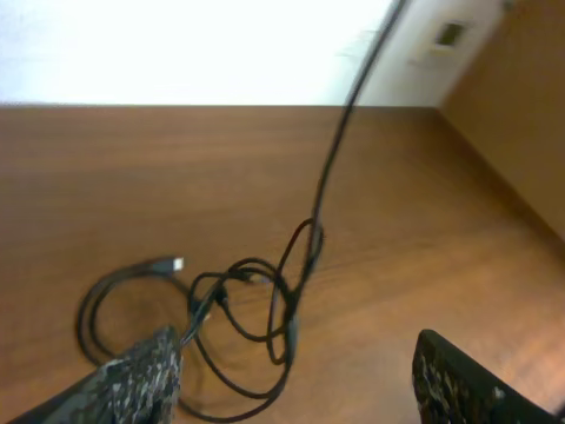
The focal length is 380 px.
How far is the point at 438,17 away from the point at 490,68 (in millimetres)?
259

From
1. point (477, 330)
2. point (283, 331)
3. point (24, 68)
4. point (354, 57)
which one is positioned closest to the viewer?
point (283, 331)

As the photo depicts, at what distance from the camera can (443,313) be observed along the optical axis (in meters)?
0.613

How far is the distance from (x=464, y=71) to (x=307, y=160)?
0.618m

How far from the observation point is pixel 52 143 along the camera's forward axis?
22.87 inches

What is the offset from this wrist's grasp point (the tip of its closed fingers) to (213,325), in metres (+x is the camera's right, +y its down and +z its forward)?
(-0.090, 0.107, 0.385)

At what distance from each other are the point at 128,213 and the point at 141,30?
0.939ft

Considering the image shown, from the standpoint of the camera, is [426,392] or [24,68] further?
[24,68]

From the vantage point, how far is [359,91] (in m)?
0.879

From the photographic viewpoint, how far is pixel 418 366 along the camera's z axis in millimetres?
93

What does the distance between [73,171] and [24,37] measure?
19.0 centimetres

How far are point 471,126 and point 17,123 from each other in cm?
105.5

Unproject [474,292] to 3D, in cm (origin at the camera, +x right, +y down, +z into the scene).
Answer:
(34.8, 14.6, 67.0)

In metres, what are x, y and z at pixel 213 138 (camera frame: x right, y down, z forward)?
(-0.124, -0.134, 0.705)

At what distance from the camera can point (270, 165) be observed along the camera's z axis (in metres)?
0.708

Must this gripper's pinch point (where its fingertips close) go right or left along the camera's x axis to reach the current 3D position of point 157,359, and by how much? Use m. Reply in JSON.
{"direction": "left", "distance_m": 0.030}

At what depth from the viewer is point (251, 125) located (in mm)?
767

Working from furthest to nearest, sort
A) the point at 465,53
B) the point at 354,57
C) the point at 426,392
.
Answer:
the point at 465,53, the point at 354,57, the point at 426,392

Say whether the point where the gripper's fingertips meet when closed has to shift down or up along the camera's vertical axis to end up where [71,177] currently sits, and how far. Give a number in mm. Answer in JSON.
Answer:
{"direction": "up", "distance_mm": 83}

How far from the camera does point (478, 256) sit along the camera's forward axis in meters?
0.742

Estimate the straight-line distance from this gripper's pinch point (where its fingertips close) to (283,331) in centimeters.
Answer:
41.1

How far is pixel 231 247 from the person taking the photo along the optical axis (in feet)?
1.850

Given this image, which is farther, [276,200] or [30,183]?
[276,200]

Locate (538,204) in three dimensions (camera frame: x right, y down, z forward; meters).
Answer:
(0.651, -0.020, 0.930)

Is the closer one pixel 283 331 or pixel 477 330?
pixel 283 331

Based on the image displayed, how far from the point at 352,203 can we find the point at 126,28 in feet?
1.533

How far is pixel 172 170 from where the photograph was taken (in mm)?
624
